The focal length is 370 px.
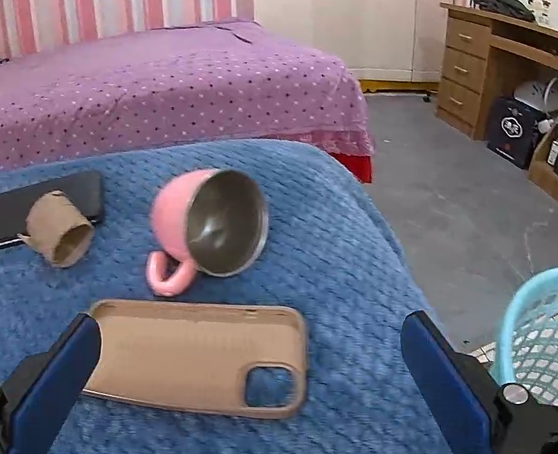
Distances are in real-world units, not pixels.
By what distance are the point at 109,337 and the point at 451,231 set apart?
3.900 ft

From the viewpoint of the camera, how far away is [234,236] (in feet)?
0.985

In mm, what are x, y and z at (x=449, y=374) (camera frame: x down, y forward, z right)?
(37, 80, 43)

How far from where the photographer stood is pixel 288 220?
0.322 meters

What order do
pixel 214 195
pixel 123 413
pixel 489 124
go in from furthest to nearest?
pixel 489 124
pixel 214 195
pixel 123 413

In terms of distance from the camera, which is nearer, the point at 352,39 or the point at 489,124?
the point at 489,124

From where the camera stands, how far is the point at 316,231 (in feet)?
1.023

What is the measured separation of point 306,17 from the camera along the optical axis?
209.5cm

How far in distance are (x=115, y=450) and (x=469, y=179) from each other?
64.90 inches

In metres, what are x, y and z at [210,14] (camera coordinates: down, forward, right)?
(-1.623, 2.452, -0.496)

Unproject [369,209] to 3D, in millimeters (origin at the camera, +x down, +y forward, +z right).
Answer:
(-20, 427, 107)

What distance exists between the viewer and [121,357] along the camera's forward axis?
21.0 cm

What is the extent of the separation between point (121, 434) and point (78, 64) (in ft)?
4.721

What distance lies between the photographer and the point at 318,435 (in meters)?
0.175

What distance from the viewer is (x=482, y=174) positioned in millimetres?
1518

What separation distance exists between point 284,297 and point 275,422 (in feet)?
0.295

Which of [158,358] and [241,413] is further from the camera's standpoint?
[158,358]

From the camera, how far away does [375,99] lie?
2.375 m

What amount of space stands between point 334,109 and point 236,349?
0.900 m

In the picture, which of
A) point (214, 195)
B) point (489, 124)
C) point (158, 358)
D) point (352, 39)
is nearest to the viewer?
point (158, 358)

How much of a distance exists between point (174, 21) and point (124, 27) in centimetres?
38.6

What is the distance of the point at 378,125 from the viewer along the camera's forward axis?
196.0 cm
